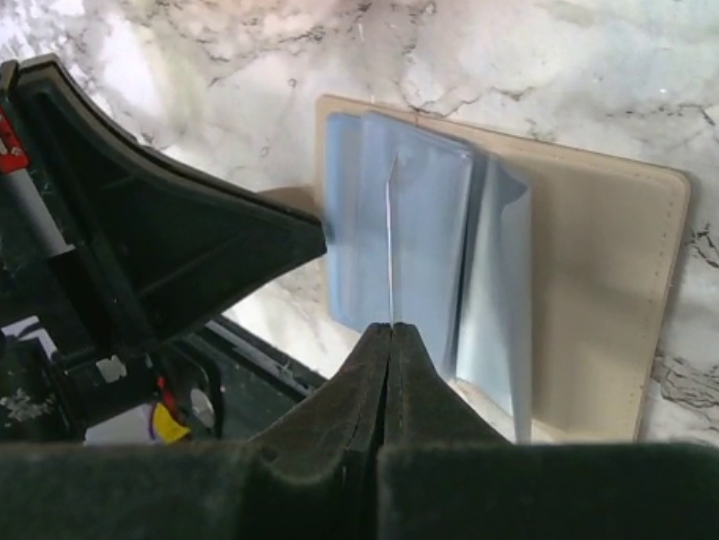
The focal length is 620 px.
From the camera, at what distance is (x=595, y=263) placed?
0.622 ft

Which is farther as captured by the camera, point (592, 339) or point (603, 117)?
point (592, 339)

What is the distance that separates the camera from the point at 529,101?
191 mm

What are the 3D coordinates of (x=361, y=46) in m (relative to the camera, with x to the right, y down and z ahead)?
(0.001, -0.087, 0.238)

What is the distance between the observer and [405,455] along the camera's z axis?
34 millimetres

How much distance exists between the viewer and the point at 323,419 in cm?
8.9

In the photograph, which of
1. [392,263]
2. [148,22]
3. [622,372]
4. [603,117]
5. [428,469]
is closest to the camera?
[428,469]

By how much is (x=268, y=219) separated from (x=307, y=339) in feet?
0.330

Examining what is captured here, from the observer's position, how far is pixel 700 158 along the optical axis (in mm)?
156

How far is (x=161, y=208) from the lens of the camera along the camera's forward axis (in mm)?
226

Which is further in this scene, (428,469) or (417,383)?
(417,383)

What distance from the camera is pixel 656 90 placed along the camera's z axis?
0.159 metres

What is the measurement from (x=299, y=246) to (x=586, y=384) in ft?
0.414

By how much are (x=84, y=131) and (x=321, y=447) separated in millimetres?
160

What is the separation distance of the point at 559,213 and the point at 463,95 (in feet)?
0.174

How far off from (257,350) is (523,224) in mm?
228

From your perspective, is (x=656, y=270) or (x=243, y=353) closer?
(x=656, y=270)

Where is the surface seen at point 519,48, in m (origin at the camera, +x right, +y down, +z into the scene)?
(0.050, -0.069, 0.187)

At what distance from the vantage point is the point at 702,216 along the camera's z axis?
16.0 centimetres

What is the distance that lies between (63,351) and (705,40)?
0.699 ft

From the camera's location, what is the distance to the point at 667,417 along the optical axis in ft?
0.611

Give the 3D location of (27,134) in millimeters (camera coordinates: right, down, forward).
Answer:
(-96, -39, 186)

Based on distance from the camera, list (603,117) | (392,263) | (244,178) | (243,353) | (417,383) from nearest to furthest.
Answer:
(417,383), (603,117), (392,263), (244,178), (243,353)
